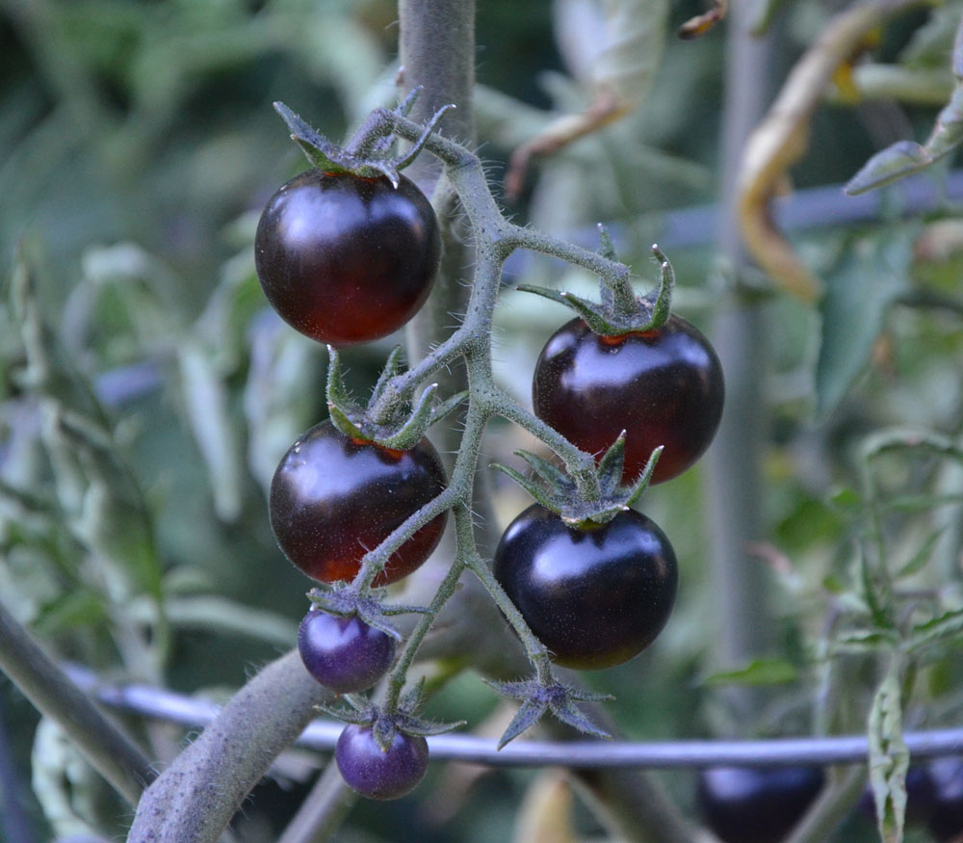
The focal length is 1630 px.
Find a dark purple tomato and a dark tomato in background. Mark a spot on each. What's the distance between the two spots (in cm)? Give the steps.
Dark purple tomato: at (347, 254), depth ≈ 24.4 cm
Dark tomato in background: at (632, 392), depth ≈ 25.7 cm
Offset in the image plane ≈ 4.8 cm
Depth offset = 25.7 − 24.4 = 1.3 cm
Straight-line distance = √(offset in the image plane² + depth offset²) = √(4.8² + 1.3²) = 5.0 cm
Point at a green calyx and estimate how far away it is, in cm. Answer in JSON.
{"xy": [361, 146], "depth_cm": 24.2}
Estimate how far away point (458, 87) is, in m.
0.28
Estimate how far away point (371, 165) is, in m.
0.24
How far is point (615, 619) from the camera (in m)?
0.25
